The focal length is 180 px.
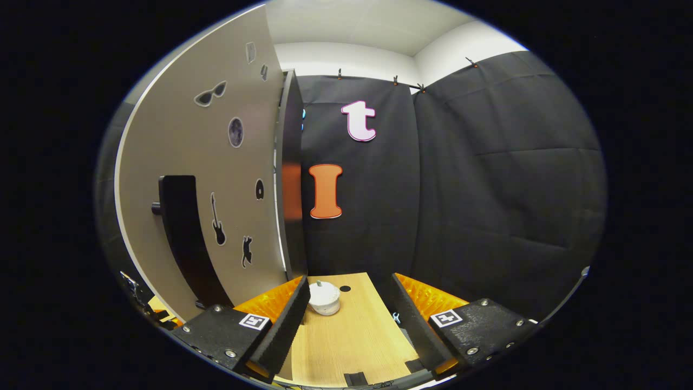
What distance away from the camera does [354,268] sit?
3.219ft

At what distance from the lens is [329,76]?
2.620 ft

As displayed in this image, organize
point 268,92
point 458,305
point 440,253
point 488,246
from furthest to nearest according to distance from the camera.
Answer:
1. point 440,253
2. point 488,246
3. point 268,92
4. point 458,305

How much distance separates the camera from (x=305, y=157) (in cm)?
83.3

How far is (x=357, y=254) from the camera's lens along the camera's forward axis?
0.971 m

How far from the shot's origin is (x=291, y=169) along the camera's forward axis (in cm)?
49.7

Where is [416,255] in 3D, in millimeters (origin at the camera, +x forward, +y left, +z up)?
(1023, -449, -422)

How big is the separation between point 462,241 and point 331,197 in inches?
28.44

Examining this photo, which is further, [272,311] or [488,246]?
[488,246]

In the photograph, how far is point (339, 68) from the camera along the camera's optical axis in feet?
2.658

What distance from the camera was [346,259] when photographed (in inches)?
38.02

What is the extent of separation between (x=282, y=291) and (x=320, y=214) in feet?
2.604

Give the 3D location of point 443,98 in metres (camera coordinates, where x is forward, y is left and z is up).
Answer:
(0.741, -0.558, 0.665)

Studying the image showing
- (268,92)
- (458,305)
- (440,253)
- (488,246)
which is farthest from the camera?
(440,253)

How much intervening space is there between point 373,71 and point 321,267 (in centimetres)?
148.8

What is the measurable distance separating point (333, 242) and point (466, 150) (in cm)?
89.2

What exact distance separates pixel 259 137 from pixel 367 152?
68.9 centimetres

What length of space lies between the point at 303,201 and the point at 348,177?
27.1 cm

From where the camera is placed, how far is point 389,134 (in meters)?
0.909

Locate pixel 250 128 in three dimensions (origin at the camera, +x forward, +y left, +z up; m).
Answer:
(0.249, 0.172, 0.143)

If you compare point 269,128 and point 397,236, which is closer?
point 269,128

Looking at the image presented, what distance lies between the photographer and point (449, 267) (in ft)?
2.451

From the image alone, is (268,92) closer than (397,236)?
Yes
